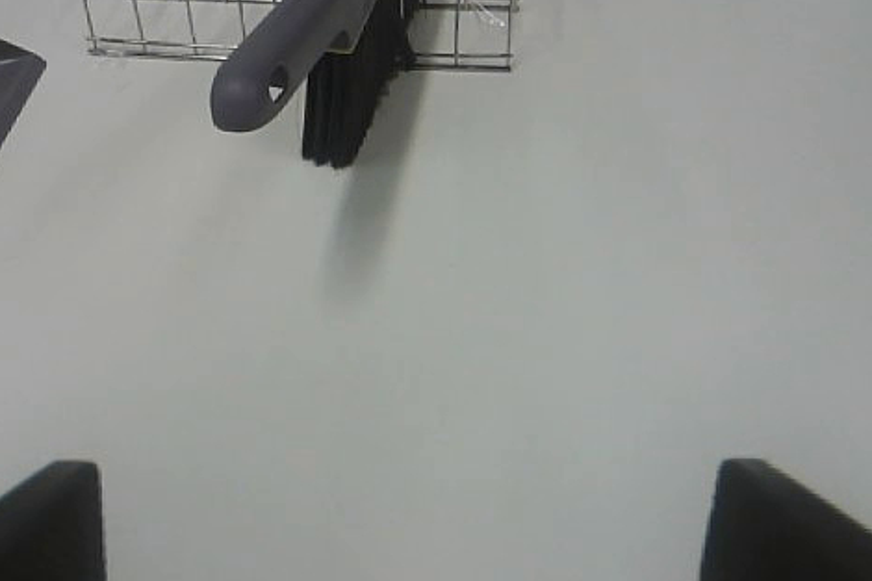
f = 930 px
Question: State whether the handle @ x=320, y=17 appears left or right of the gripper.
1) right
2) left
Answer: 2) left

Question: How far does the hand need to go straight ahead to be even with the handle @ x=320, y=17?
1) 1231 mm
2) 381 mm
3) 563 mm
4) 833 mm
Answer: 2) 381 mm

